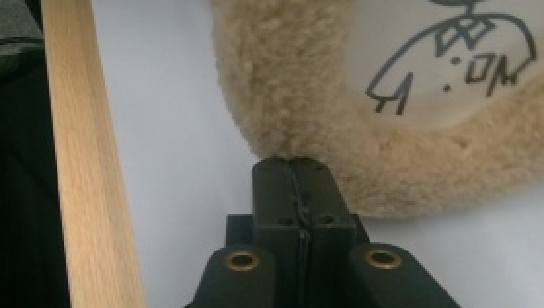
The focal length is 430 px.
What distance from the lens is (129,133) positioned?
0.511 feet

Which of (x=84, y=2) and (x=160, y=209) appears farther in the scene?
(x=84, y=2)

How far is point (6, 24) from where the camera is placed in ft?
3.346

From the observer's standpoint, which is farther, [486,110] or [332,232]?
[486,110]

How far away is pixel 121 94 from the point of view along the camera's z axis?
16.3cm

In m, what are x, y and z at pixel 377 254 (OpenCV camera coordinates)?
(0.019, 0.018, 0.076)

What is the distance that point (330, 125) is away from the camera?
10.8 cm

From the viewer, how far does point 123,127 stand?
157 mm

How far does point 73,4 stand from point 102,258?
11.6 cm

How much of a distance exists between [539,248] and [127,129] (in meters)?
0.152

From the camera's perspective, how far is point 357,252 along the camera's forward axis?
7.6 cm

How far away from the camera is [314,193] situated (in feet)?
0.303

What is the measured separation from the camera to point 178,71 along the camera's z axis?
0.169 metres

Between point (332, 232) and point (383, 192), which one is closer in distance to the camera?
point (332, 232)

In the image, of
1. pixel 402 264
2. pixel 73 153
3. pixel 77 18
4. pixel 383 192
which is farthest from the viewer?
pixel 77 18

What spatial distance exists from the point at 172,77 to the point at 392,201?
0.315 feet

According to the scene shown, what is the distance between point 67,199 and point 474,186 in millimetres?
136

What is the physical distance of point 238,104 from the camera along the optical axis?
10.2 cm

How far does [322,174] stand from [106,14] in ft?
0.428

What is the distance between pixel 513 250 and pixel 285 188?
10.0cm

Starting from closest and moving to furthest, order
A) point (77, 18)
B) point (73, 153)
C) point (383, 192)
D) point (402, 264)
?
point (402, 264) < point (383, 192) < point (73, 153) < point (77, 18)

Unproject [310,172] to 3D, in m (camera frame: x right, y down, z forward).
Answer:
(0.009, 0.005, 0.105)

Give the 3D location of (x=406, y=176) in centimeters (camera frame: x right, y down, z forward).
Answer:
(4.0, 0.7, 12.8)
